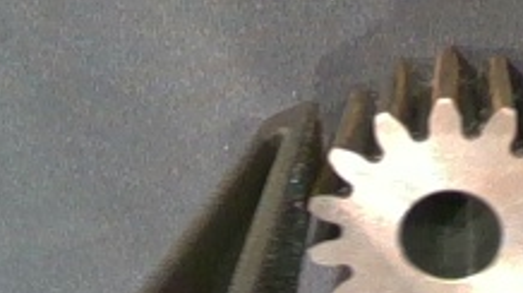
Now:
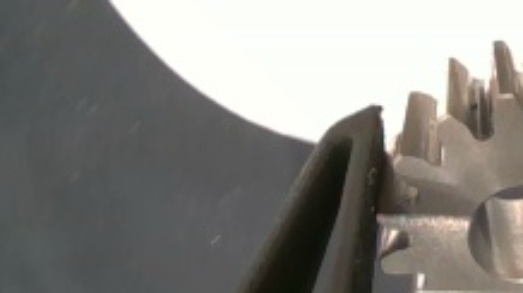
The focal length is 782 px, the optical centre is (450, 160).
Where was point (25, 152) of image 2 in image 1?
out of view
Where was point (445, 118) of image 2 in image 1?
moved
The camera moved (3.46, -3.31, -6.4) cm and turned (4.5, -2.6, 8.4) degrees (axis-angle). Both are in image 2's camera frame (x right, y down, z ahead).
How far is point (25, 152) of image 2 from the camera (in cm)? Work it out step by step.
Match in image 1: out of view, so can't triangulate
Depth by eye ≈ 18.1 cm
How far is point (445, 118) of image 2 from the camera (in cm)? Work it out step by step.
Match in image 1: it moved, so can't triangulate
Depth by eye ≈ 10.5 cm
